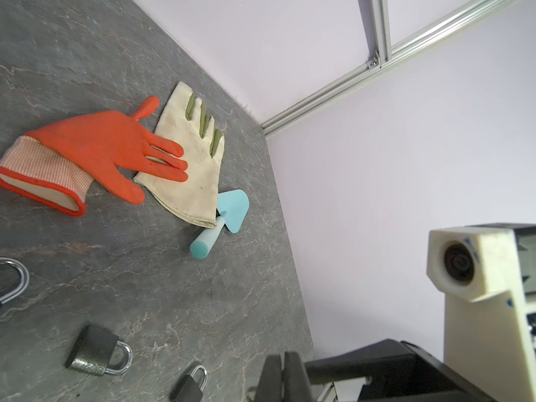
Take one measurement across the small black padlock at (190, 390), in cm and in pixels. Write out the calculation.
True span: about 3.3 cm
Opposite edges: (177, 384), (202, 397)
Span in pixels = sqrt((202 - 177)^2 + (397 - 384)^2) = 28 px
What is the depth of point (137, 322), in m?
0.268
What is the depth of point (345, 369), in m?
0.135
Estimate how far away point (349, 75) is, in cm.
74.8
